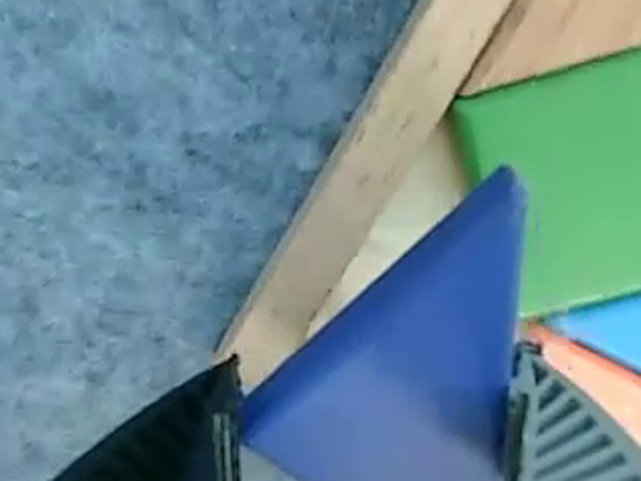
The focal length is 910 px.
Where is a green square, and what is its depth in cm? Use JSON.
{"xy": [617, 146], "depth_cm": 12.5}
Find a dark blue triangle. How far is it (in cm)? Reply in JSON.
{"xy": [383, 413], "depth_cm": 11.5}
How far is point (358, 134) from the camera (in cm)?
12.7
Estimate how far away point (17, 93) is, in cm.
13.4
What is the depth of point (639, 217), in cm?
12.9
